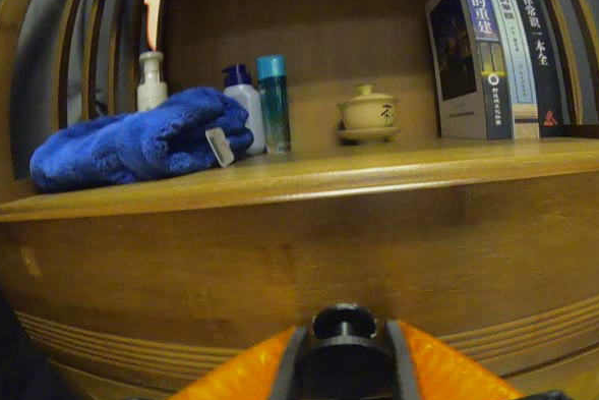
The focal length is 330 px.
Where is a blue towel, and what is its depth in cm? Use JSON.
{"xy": [137, 141], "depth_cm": 18.9}
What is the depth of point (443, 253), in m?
0.15
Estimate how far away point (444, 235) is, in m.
0.15
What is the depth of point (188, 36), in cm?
47.1
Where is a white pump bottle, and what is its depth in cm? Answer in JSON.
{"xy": [152, 82], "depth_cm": 39.0}
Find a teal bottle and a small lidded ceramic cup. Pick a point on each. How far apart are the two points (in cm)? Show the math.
Teal bottle: at (274, 103), depth ≈ 42.3 cm
Small lidded ceramic cup: at (368, 113), depth ≈ 41.5 cm
Difference in the image plane ≈ 12.7 cm
Depth difference = 42.3 - 41.5 = 0.8 cm
Distance = √(difference in the image plane² + depth difference²) = √(12.7² + 0.8²) = 12.7 cm
